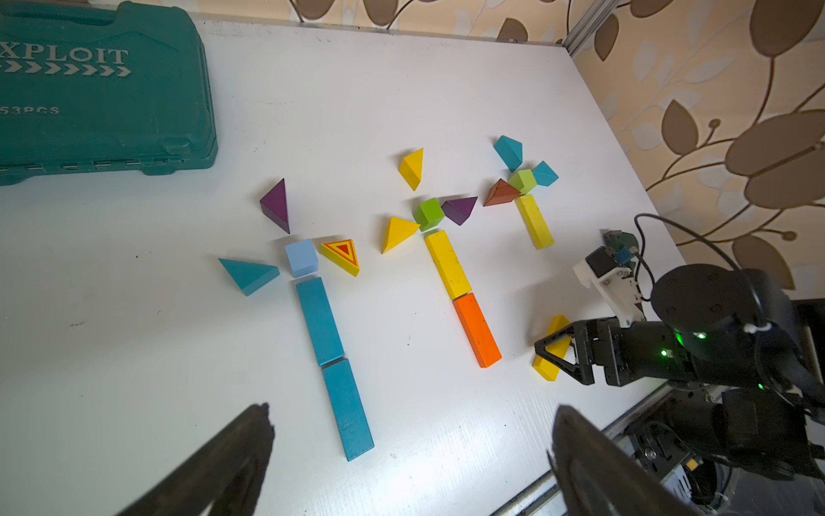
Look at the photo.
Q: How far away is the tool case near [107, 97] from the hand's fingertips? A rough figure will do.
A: Approx. 16 inches.
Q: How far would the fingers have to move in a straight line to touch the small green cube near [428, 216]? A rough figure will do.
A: Approx. 13 inches.
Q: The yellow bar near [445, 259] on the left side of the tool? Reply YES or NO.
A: NO.
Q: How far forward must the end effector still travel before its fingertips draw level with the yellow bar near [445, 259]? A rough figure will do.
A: Approx. 12 inches.
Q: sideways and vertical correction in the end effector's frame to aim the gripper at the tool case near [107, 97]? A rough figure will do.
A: Left: 12 inches, up: 4 inches.
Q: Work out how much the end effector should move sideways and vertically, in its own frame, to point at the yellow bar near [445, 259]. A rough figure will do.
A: Right: 2 inches, down: 4 inches.
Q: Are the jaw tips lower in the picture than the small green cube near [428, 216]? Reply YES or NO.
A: YES.
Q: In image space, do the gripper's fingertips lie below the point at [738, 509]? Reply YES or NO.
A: NO.
